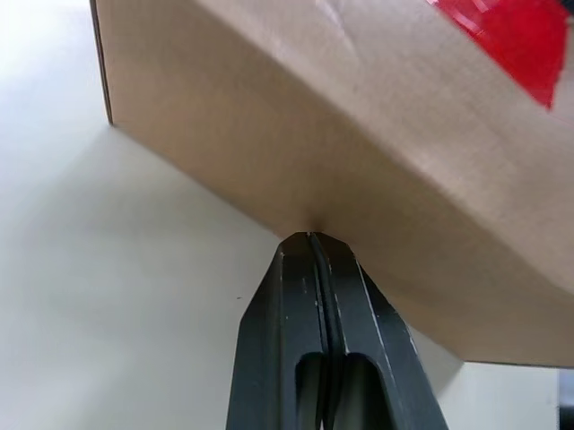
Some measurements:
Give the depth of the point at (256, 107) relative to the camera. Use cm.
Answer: 6.4 cm
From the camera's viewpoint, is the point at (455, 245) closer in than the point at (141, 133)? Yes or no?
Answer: Yes
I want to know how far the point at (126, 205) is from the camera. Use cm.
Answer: 10.1 cm
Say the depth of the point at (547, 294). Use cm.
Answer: 6.7 cm
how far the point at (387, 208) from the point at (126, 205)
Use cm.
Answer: 7.3 cm
